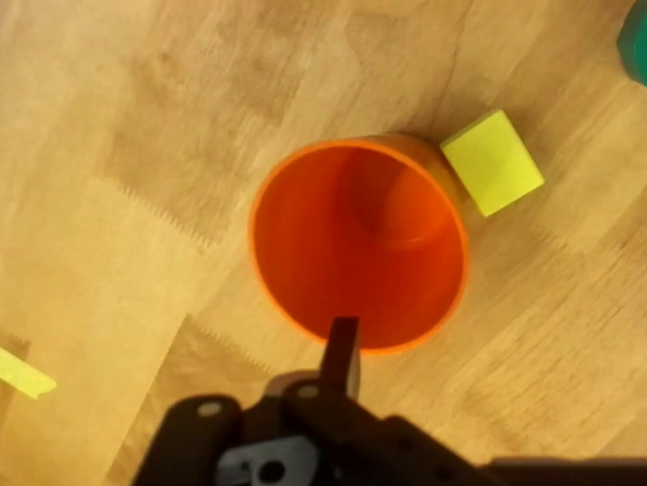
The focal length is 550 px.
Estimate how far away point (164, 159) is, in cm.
28.2
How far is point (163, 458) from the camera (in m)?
0.09
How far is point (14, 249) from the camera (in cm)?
32.3
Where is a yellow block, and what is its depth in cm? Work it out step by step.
Pixel: (486, 151)
Edge pixels: (469, 125), (515, 200)
Apparent size = √((515 - 469)² + (200 - 125)²) = 88 px
Physical size ≈ 3.5 cm
Depth = focal length × physical size / apparent size = 550 × 3.5 / 88 = 21.9 cm
